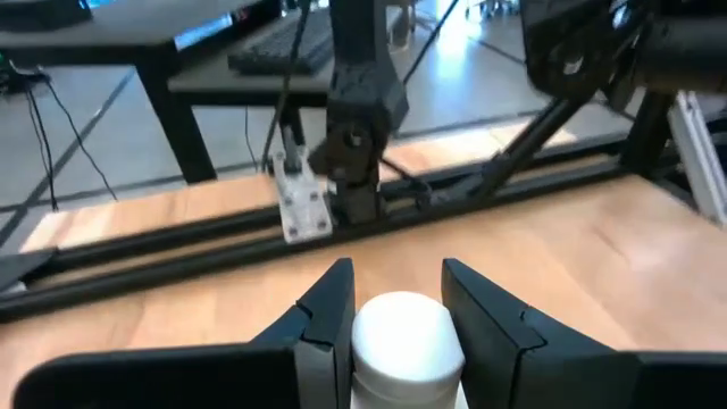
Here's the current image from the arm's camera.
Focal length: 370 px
Between the surface at 343,74 and the surface at 180,118, the nearer to the camera turns out to be the surface at 343,74.
The camera sees the surface at 199,200 at a depth of 461 mm.
The estimated depth of the surface at 481,85 from the camera is 3015 mm.
Relative to the camera, the surface at 56,343 sits at a depth of 319 mm.
In the comparison between the surface at 566,392 and the surface at 466,316, the closer to the camera is the surface at 566,392.
A string stretched from the surface at 199,200 to the surface at 343,74 would measure 263 mm.
